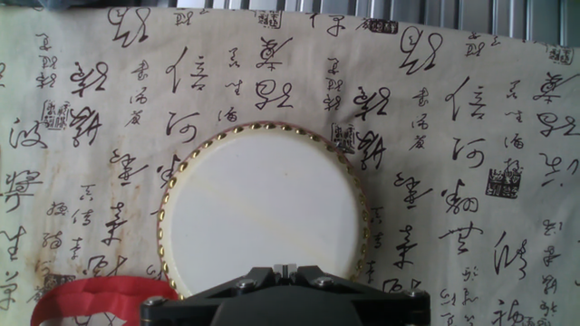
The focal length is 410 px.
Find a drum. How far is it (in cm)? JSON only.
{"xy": [263, 208], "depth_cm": 30.1}
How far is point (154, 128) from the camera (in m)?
0.42
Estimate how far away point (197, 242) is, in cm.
29.7
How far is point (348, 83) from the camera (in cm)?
42.2
